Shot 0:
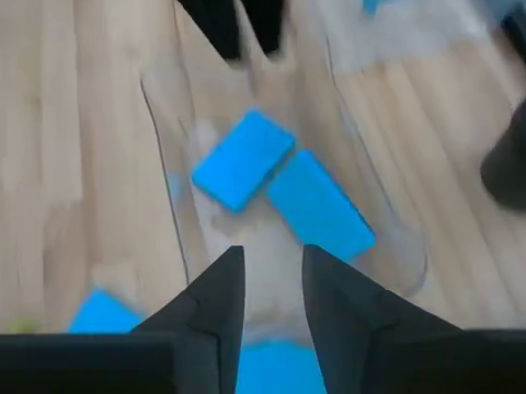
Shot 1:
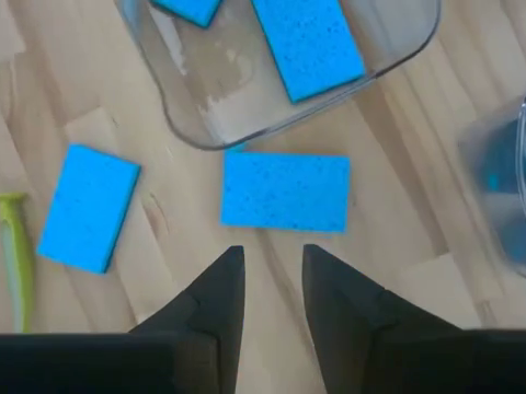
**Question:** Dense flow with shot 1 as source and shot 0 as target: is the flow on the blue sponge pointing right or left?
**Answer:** Right.

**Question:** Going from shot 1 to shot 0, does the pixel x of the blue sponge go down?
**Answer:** No.

